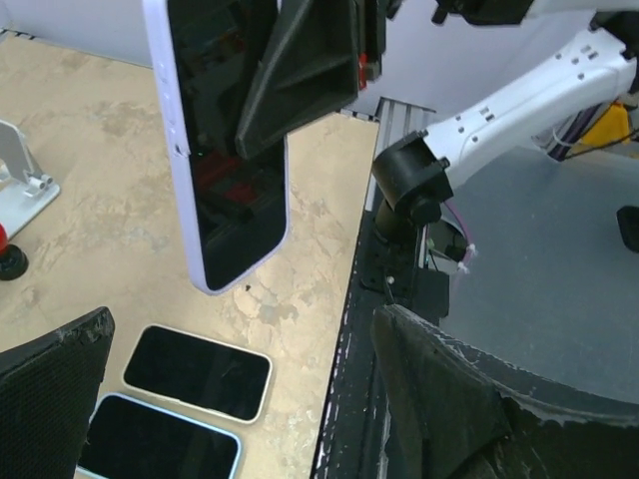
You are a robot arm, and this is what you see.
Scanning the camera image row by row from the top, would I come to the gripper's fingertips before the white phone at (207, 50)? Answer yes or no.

no

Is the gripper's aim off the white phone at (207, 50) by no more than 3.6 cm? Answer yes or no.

no

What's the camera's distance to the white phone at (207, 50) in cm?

approximately 17.1 cm

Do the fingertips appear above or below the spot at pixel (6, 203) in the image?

below

